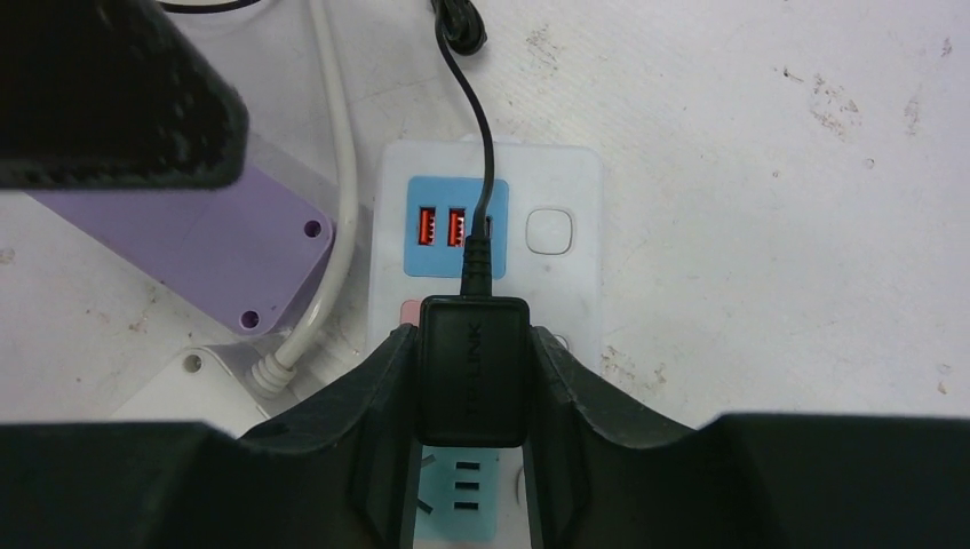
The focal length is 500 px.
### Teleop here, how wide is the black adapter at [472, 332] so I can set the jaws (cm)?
Approximately 2.6 cm

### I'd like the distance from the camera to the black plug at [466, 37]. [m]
Approximately 0.197 m

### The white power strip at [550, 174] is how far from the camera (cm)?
Approximately 16.9 cm

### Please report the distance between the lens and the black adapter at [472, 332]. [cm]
Approximately 12.0 cm

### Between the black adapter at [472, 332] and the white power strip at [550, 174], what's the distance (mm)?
Approximately 73 mm

